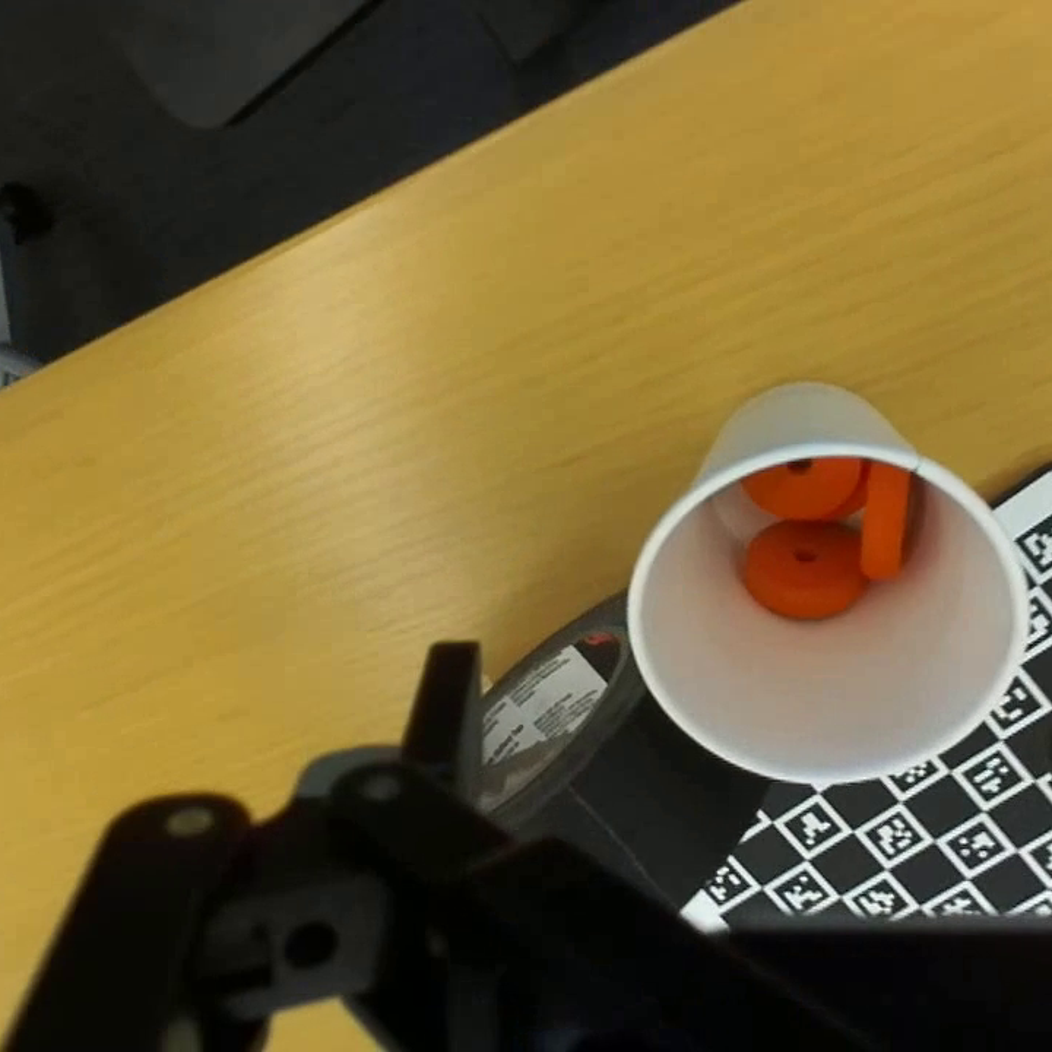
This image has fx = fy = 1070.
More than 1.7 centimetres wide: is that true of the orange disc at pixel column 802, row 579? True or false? True
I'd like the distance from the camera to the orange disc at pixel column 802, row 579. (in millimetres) 318 millimetres
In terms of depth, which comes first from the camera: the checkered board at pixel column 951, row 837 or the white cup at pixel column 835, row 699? The white cup
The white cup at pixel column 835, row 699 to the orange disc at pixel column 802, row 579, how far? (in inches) 1.7 inches
